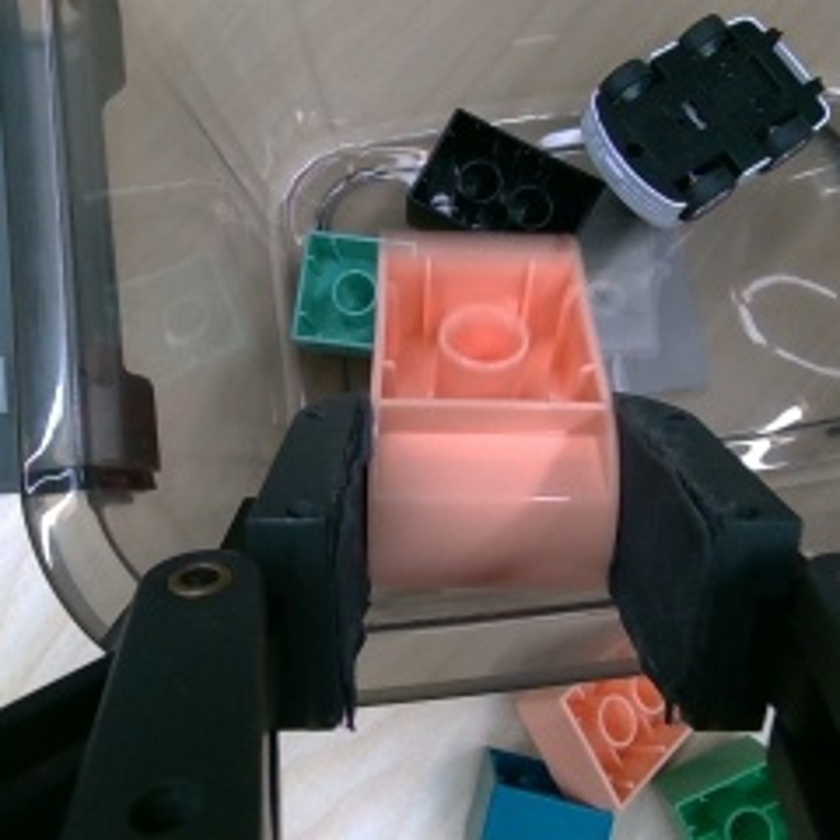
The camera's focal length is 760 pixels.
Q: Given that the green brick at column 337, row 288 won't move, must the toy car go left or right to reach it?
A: left
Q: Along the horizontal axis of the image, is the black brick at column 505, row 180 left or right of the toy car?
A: left
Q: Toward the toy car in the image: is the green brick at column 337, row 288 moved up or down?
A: up
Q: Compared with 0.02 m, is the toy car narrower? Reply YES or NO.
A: NO.
